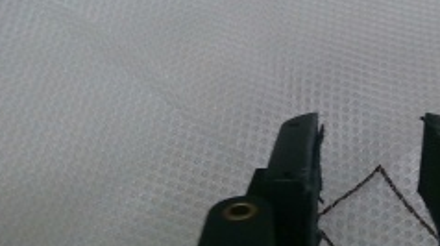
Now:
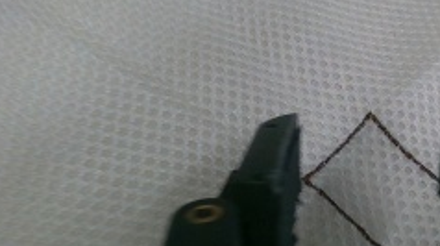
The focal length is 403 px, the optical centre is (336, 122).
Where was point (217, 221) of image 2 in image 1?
on the gripper
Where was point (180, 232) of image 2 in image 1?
on the gripper
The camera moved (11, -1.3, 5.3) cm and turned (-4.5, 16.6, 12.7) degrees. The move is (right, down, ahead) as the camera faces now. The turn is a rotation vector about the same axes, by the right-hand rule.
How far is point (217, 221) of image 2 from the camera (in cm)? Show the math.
Same point in image 1: it moves with the camera, so can't triangulate
Depth ≈ 6.5 cm
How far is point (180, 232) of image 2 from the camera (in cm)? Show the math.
Same point in image 1: it moves with the camera, so can't triangulate
Depth ≈ 6.2 cm
